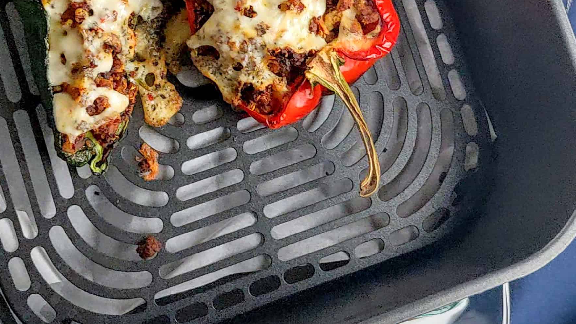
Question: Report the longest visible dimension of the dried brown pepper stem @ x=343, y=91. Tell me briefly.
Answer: 2.6 inches or so.

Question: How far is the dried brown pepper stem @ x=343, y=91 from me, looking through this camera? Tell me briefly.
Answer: That's 19.7 inches.

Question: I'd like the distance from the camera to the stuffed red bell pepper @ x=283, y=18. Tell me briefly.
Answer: 19.2 inches or so.

